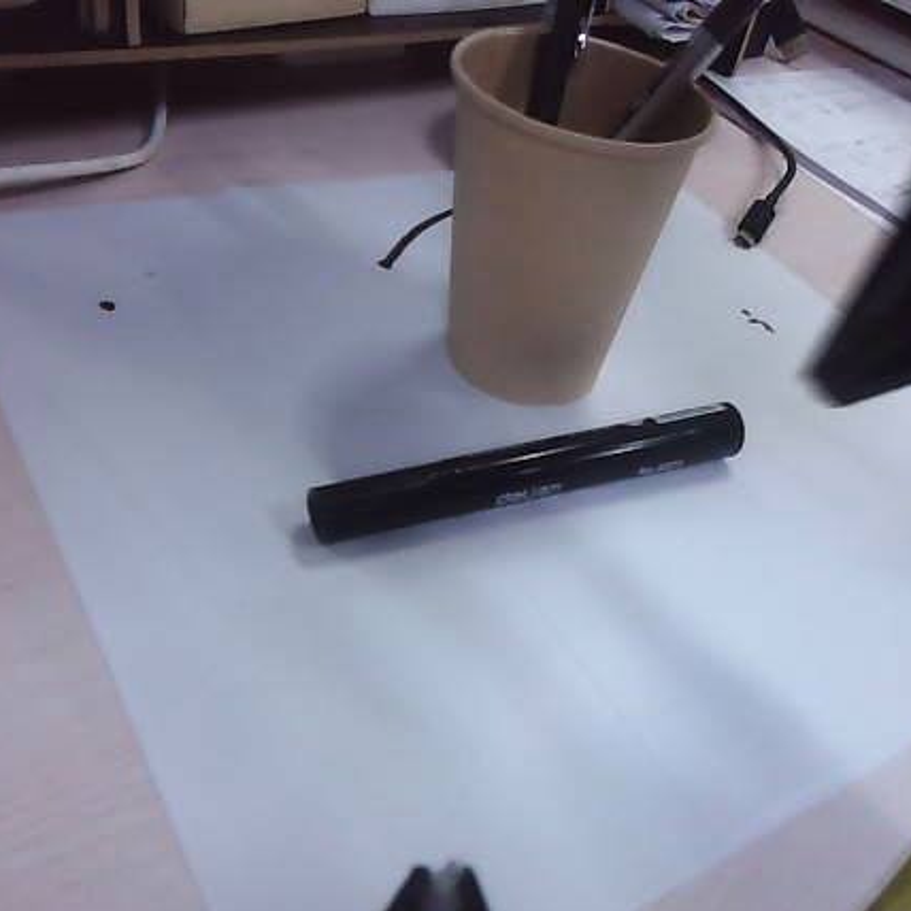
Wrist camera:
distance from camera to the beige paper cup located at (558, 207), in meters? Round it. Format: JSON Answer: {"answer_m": 0.26}
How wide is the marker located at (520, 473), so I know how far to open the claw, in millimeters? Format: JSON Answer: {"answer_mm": 16}
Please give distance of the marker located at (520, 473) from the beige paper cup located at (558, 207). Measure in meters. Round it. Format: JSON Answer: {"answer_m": 0.07}
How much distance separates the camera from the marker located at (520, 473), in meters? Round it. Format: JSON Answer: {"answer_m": 0.27}
